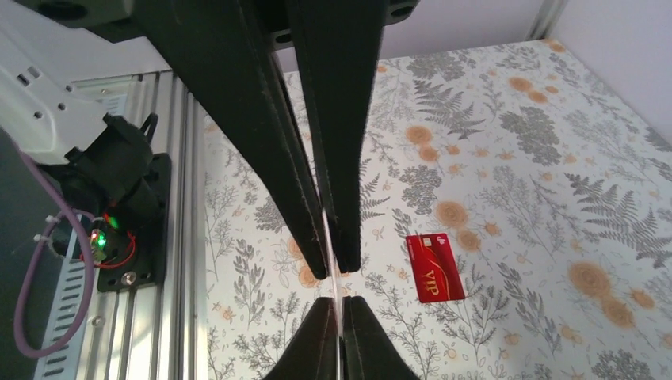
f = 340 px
Operator: In three-dimensional space, how far apart are the spot at (179, 267) and the spot at (437, 58)? No need to be exact. Use a full sentence.
Robot: The straight-line distance between the spot at (179, 267) and the spot at (437, 58) is 567mm.
Operator: Depth to the spot at (124, 334), please. No need to be exact. Use a full sentence.
Robot: In this image, the depth of the spot at (124, 334) is roughly 359mm.
Operator: What distance is the spot at (179, 267) from the camera at? No need to be exact. Tell me briefly.
Robot: Measured from the camera, the spot at (179, 267) is 404mm away.
Operator: How far from the camera would you say the spot at (416, 24) is? No need to be exact. Use a full sentence.
Robot: The estimated depth of the spot at (416, 24) from the camera is 640mm.
Operator: The spot at (436, 157) from the spot at (124, 334), distance? No need to be exact. Use a full sentence.
Robot: The Euclidean distance from the spot at (436, 157) to the spot at (124, 334) measures 451mm.
Operator: Compute the depth of the spot at (209, 148) in camera coordinates. No need to be exact. Tell me briefly.
Robot: The spot at (209, 148) appears at a camera distance of 514mm.
Operator: Which is more close to camera, the spot at (437, 58) or the spot at (632, 138)? Use a full sentence.
Robot: Comparing the spot at (437, 58) with the spot at (632, 138), the nearer to the camera is the spot at (632, 138).
Operator: what is distance of the spot at (436, 157) to the camera
No need to be exact. Use a full sentence.
Robot: Seen from the camera, the spot at (436, 157) lies at a depth of 505mm.
